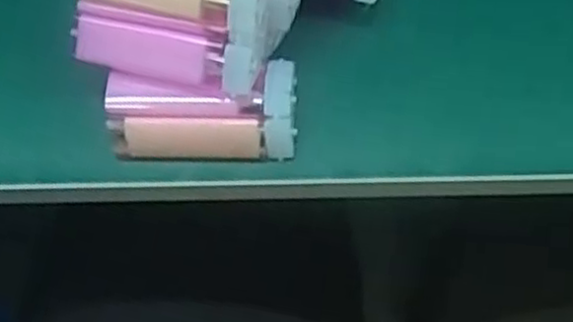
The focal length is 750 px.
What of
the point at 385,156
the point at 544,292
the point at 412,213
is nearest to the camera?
the point at 385,156

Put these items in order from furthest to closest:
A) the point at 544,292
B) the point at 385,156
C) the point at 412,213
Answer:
the point at 412,213
the point at 544,292
the point at 385,156

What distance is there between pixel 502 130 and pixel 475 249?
122 millimetres

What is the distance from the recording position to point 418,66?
30.2cm

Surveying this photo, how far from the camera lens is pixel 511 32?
0.306 m

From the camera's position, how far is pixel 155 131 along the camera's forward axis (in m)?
0.271

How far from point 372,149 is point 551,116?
0.071 metres

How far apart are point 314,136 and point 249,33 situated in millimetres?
52

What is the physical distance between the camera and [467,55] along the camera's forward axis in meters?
0.303

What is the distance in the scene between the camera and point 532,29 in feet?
0.999

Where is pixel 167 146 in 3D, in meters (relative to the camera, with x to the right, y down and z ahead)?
(-0.043, -0.005, 0.273)

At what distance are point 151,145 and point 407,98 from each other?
0.102 meters

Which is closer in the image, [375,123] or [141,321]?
[375,123]

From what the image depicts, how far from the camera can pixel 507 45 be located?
0.993 feet

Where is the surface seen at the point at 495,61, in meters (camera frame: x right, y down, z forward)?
(0.085, -0.040, 0.301)

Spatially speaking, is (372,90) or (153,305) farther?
(153,305)

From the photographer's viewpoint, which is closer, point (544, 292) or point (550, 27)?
point (550, 27)

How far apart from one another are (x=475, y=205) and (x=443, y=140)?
0.117m

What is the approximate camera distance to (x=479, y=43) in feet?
1.000

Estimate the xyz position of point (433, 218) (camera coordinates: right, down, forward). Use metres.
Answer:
(0.080, 0.031, 0.406)

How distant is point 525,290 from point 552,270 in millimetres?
18

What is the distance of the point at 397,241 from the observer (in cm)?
43.0

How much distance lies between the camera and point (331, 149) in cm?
28.3
